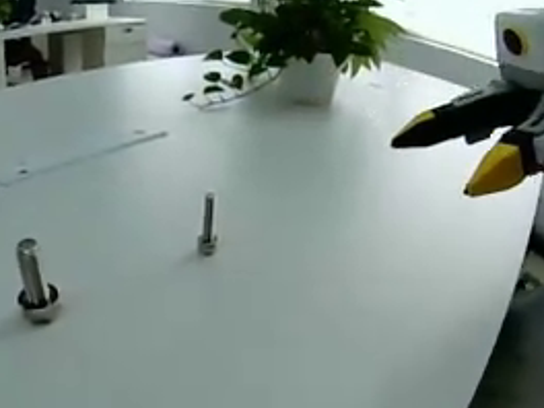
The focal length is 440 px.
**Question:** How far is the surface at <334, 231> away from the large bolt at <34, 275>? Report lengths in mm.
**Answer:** 318 mm

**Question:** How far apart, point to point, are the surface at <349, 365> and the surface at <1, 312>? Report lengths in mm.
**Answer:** 281 mm

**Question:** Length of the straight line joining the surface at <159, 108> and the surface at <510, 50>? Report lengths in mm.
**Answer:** 684 mm

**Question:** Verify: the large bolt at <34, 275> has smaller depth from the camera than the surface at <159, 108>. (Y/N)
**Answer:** Y

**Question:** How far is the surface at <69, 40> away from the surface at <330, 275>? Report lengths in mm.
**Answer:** 3241 mm

